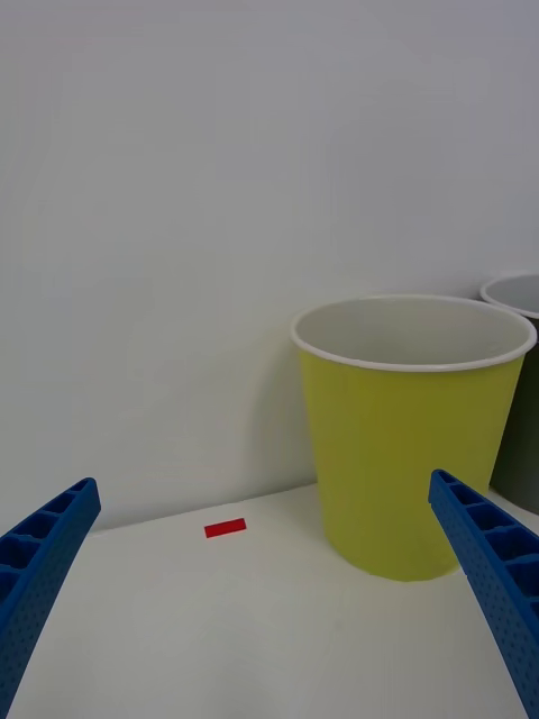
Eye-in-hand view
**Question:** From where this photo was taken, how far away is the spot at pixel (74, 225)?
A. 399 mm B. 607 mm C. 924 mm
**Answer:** A

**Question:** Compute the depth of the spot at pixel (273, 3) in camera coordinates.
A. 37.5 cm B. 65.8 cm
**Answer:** A

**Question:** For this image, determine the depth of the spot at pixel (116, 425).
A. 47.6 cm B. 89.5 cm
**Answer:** A

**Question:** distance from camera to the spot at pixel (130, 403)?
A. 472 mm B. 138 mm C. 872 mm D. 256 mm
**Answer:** A

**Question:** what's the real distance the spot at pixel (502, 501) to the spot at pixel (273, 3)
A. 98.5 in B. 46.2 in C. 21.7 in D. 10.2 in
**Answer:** C

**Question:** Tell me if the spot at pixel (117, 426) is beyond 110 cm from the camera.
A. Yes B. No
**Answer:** B

